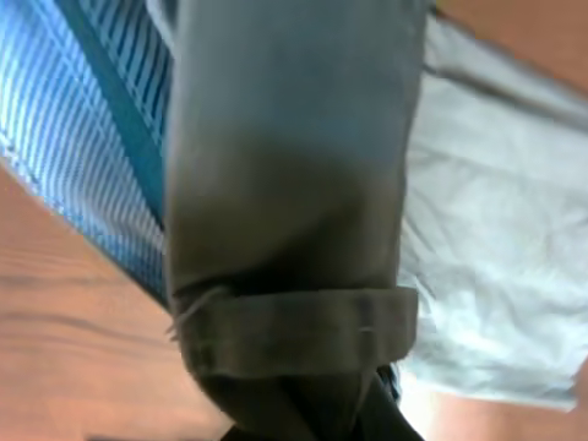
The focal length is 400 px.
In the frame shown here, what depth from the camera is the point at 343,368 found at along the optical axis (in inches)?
2.87

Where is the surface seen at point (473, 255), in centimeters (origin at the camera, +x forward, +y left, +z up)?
(33.1, -15.4, -3.0)

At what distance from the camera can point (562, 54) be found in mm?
277

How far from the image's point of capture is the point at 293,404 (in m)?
0.065

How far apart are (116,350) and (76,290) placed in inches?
2.85

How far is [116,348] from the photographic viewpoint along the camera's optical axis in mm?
411

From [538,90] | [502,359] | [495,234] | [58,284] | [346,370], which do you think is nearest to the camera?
[346,370]

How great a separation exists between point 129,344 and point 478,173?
36.5 cm

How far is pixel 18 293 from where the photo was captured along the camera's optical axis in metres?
0.408

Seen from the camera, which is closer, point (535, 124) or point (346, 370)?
point (346, 370)

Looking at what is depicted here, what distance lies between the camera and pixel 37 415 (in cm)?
45.2

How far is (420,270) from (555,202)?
122 millimetres

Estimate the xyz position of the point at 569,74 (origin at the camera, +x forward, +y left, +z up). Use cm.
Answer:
(28.0, -20.5, 10.9)

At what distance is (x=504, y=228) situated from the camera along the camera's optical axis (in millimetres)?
320

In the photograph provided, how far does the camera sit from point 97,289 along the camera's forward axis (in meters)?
0.394

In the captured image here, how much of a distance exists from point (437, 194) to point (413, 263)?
65mm

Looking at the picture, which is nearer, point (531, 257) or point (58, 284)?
point (531, 257)
